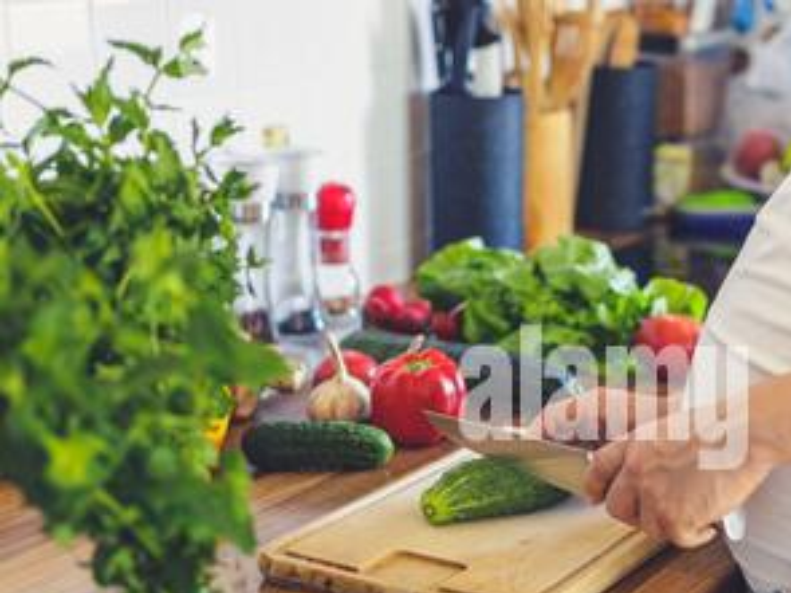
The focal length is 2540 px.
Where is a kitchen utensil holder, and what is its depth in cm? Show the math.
Position in the image: (620, 151)
Endpoints: (610, 232), (628, 68)
Apparent size = sqrt((628 - 610)^2 + (232 - 68)^2) = 165 px
Real size ≈ 20.0 cm
Depth = focal length * real size / apparent size = 2540 * 20.0 / 165 = 307.9 cm
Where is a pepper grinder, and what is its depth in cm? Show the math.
Position in the image: (293, 253)
Endpoints: (290, 148), (296, 344)
Apparent size = sqrt((296 - 290)^2 + (344 - 148)^2) = 196 px
Real size ≈ 19.6 cm
Depth = focal length * real size / apparent size = 2540 * 19.6 / 196 = 254.0 cm
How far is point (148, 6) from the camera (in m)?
2.39
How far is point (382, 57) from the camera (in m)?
2.77
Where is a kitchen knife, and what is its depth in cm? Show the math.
Position in the image: (540, 457)
Endpoints: (424, 414), (744, 529)
Apparent size = sqrt((744 - 424)^2 + (529 - 414)^2) = 340 px
Real size ≈ 26.3 cm
Depth = focal length * real size / apparent size = 2540 * 26.3 / 340 = 196.5 cm
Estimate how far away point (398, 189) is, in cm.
283.8
